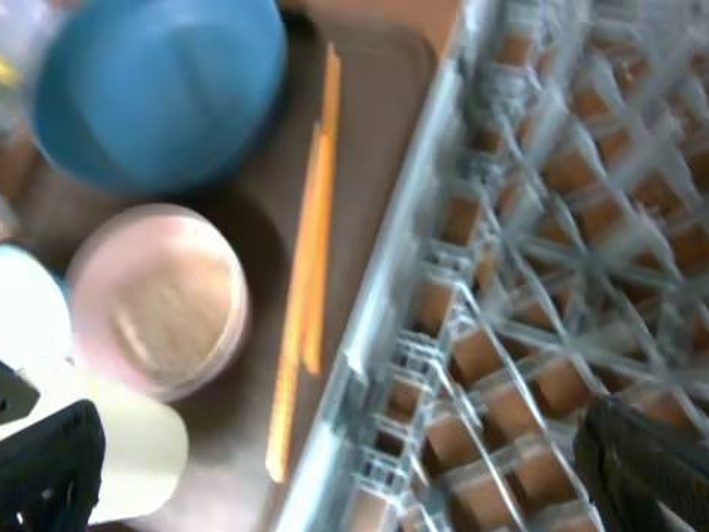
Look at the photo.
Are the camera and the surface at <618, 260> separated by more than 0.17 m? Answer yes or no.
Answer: yes
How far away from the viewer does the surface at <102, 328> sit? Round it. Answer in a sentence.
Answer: The depth is 0.32 m.
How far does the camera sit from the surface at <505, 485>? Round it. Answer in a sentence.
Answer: I'd say 0.28 m.
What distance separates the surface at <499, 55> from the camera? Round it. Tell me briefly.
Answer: Maybe 0.35 m.
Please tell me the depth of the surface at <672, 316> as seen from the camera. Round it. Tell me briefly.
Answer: Looks like 0.29 m.
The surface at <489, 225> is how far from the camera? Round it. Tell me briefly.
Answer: About 0.32 m from the camera.
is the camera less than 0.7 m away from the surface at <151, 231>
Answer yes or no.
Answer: yes
